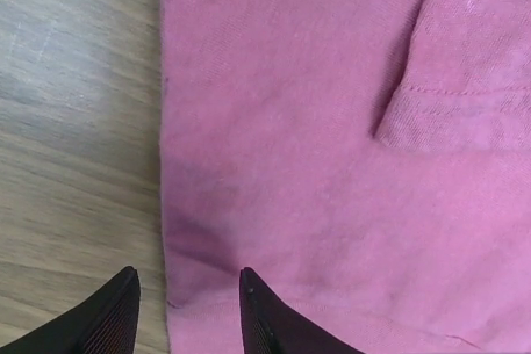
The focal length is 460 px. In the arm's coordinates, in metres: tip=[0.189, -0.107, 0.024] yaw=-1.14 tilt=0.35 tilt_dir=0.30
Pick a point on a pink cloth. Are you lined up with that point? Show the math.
Pink cloth: pixel (368, 132)
Going straight down, the gripper lands at: (187, 247)
Gap right in the image ≈ 0.057 m
Gap up in the image ≈ 0.043 m
Image right, in the arm's axes = (cos(yaw), sin(yaw)) = (cos(-1.14), sin(-1.14)) = (0.418, -0.909)
Image up, in the arm's axes = (-sin(yaw), cos(yaw)) = (0.909, 0.418)
Move = gap right · image right + gap up · image up = 0.057 · (0.418, -0.909) + 0.043 · (0.909, 0.418) = (0.063, -0.034) m
New position = tip + move = (0.189, -0.107) + (0.063, -0.034) = (0.252, -0.141) m
Distance to move = √(0.063² + (-0.034)²) = 0.072 m
Lined up (within 0.02 m)? 0.072 ≥ 0.02, so no
